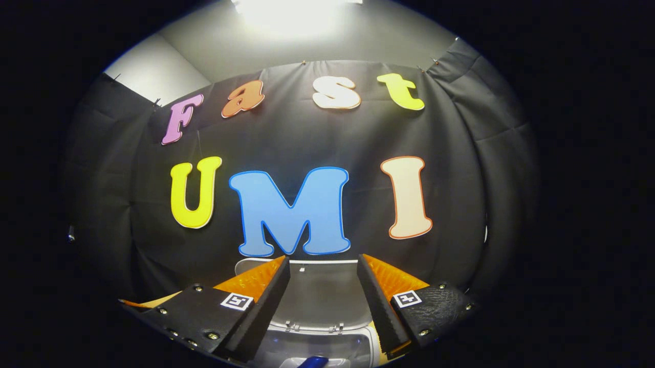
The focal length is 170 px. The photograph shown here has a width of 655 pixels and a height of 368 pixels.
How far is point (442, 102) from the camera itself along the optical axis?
49.3 centimetres

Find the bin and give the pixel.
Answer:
[287, 349]

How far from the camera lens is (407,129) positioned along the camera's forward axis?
0.49 metres

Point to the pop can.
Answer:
[313,362]

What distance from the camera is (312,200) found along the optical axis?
453mm

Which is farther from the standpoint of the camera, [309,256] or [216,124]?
[216,124]

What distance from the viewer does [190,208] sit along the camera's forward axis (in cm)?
46.6

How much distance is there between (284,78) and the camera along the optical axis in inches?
21.22

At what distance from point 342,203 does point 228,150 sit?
16.94 inches

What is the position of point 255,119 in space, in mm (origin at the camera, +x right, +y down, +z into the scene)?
(-245, -281, 508)

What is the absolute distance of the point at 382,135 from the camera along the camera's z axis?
486mm

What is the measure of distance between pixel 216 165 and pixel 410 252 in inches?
28.71

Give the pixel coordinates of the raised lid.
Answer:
(322, 296)

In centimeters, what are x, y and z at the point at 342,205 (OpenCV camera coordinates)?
(5.1, 5.4, 45.1)

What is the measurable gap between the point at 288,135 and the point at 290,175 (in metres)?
0.15

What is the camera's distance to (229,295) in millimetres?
60

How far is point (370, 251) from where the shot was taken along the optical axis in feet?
1.42

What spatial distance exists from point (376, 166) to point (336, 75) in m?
0.48
